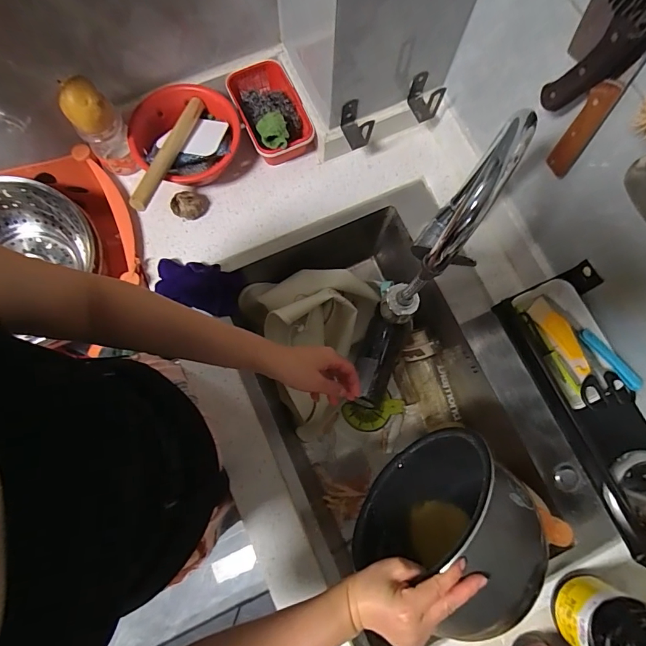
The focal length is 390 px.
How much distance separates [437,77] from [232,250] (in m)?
0.44

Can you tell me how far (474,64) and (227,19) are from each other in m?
0.43

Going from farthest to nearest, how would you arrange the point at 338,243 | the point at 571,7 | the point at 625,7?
the point at 338,243
the point at 571,7
the point at 625,7

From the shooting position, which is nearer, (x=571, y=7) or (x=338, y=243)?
(x=571, y=7)

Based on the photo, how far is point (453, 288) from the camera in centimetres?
68.1

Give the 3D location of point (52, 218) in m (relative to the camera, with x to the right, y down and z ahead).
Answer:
(-0.504, -0.195, 0.727)

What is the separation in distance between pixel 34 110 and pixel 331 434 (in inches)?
31.09

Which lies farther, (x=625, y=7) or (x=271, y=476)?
(x=271, y=476)

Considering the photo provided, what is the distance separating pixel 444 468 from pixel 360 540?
159mm

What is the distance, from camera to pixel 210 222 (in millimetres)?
682

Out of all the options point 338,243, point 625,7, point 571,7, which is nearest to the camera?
point 625,7

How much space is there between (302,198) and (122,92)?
0.38m

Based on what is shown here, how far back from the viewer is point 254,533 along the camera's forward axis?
0.59 m

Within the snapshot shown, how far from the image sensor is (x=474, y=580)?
0.39 m

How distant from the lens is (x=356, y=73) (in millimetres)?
589

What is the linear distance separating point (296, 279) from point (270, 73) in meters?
0.37

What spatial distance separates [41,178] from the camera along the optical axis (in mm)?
710

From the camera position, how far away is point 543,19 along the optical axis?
47.4 cm

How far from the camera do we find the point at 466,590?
1.244 feet

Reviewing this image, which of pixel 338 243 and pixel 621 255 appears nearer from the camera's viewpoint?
pixel 621 255

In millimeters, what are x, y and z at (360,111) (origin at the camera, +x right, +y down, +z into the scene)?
(62, -352, 648)

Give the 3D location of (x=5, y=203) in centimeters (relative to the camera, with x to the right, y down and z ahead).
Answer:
(-56.5, -21.4, 69.5)

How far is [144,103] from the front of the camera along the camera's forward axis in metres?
0.67
